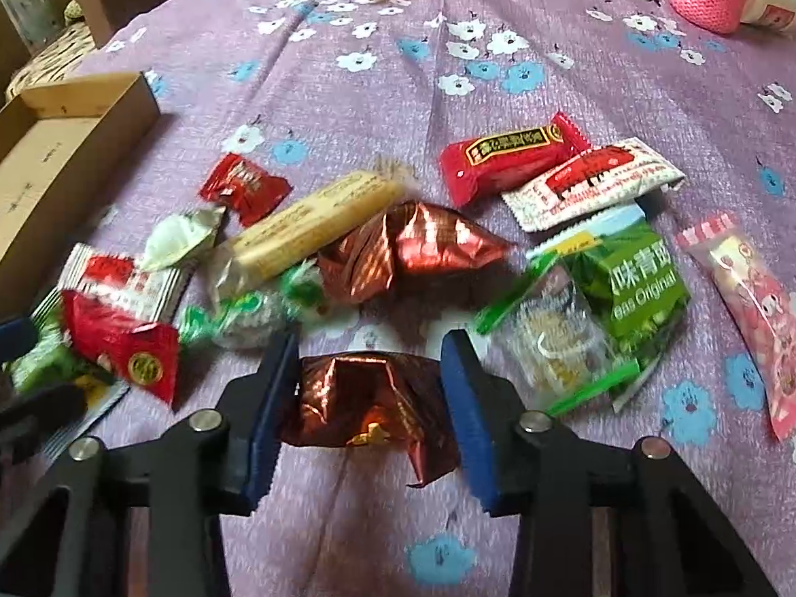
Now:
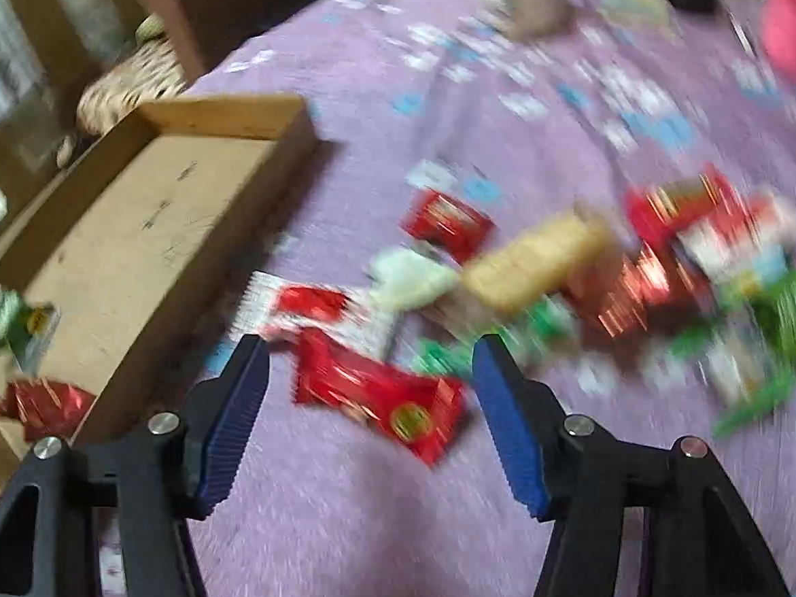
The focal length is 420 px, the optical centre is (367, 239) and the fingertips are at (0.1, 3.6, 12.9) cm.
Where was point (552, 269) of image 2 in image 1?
[322, 229]
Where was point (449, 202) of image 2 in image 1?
[243, 165]
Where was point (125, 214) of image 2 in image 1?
[0, 199]
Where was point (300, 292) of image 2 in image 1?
[99, 260]
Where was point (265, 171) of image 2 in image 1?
[86, 148]
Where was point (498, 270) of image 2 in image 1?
[265, 231]
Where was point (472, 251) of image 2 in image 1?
[262, 214]
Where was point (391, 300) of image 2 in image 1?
[156, 264]
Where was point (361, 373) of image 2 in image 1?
[106, 328]
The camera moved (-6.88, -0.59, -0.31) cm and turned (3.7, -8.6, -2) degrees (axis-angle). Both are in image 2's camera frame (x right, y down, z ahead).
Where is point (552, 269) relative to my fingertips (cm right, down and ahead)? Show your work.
Match in image 1: (322, 229)
Lens distortion: too large to triangulate
Estimated depth ≈ 15.5 cm
Right of the camera ≈ 7.4 cm
Down from the camera ≈ 1.2 cm
From the fingertips = (right, down, depth) - fingertips = (7.4, 1.2, 15.5) - (0.1, 3.6, 12.9) = (7.3, -2.4, 2.6) cm
Between the fingers? no
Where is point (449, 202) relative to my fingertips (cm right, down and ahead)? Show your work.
Match in image 1: (243, 165)
Lens distortion: small
Corrected for the turn = (243, 165) rotated by (-3.7, 8.6, 2) degrees = (312, 192)
Shift in x = 312 - 449 = -137 px
Pixels from centre = 312 - 367 = -55 px
Depth = (focal length · move right - pixels from centre · move ahead) / shift = (420 · (-6.88) - (-55) · (-0.31)) / (-137) = (-2889.6 - 17.05) / (-137) = -2906.65 / (-137) = 21.2 cm
Right of the camera = (x - centre x) · depth / focal length = (449 - 367) · 21.2 / 420 = 4.1 cm
Down from the camera = (y - centre y) · depth / focal length = (202 - 239) · 21.2 / 420 = -1.9 cm
From the fingertips = (right, down, depth) - fingertips = (4.1, -1.9, 21.2) - (0.1, 3.6, 12.9) = (4.0, -5.5, 8.3) cm
Between the fingers? no
